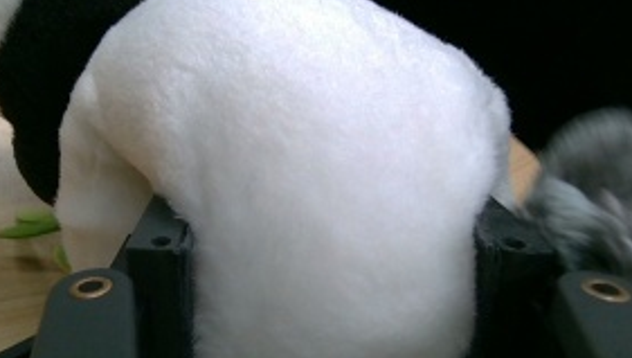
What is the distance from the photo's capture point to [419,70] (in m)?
0.09

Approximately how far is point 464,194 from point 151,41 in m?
0.06

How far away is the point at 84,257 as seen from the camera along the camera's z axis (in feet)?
0.32

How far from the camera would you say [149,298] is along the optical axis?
73mm

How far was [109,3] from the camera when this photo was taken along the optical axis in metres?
0.10

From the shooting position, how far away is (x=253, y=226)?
78 millimetres

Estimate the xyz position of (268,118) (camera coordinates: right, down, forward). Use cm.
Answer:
(-0.8, -1.0, 7.9)

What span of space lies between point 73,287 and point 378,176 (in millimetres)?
50

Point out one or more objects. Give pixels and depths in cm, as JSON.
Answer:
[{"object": "plush", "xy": [295, 174], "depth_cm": 7.8}]

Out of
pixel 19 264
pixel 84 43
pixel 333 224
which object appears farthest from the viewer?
pixel 19 264

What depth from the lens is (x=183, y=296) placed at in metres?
0.07

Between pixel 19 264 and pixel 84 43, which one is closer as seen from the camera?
pixel 84 43

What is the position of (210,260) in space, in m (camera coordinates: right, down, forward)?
(-0.018, 0.014, 0.080)

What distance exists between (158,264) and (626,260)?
0.09 meters

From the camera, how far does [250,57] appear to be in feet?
0.27

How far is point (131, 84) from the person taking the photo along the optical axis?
0.08m

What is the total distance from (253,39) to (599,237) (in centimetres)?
8.3
